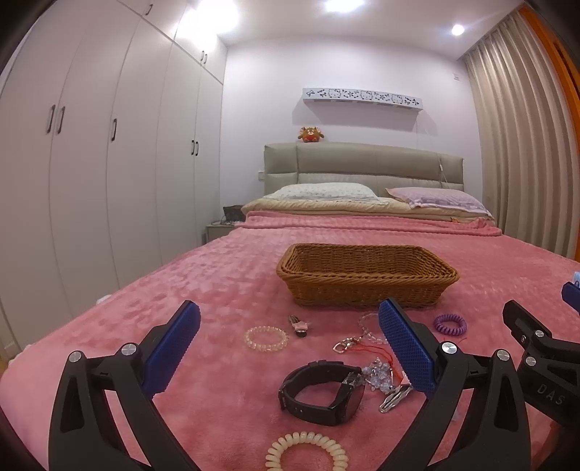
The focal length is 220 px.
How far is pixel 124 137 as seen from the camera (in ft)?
2.845

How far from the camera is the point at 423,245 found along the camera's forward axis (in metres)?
0.713

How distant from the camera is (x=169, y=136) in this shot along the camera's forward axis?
1264mm

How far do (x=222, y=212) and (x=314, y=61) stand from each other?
6.106 ft

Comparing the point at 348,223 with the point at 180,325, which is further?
the point at 348,223

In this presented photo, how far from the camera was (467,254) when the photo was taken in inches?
22.47

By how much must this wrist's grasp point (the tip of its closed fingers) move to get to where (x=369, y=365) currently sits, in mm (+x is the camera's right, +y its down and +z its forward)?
(83, 96, 66)

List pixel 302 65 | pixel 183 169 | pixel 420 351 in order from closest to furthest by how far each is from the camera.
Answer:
pixel 420 351 < pixel 183 169 < pixel 302 65

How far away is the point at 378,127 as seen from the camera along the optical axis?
1.808 meters

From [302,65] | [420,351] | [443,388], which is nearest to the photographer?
[443,388]

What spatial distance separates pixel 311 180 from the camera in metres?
1.772

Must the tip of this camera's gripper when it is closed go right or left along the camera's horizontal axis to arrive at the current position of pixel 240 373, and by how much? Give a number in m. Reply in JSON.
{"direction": "left", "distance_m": 0.049}

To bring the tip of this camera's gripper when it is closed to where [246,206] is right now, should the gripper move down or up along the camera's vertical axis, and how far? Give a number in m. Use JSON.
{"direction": "up", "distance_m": 0.237}

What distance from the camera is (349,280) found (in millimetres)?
281

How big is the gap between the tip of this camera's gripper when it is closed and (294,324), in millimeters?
161

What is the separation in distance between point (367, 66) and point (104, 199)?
246.9 cm

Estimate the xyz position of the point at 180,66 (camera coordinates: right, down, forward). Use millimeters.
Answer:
(-841, -1330, 1163)

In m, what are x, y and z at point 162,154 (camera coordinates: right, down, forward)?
(-0.852, -0.571, 1.237)

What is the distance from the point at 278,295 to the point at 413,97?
2268 millimetres

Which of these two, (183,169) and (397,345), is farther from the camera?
(183,169)

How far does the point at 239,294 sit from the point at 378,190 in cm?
160.2

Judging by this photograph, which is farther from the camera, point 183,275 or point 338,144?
point 338,144

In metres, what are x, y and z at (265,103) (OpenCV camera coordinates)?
(-0.245, -1.342, 1.899)

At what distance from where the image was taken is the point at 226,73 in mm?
1863

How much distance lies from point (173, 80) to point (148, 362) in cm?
179.5

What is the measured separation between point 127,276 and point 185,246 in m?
0.632

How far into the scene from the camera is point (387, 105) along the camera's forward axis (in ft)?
5.634
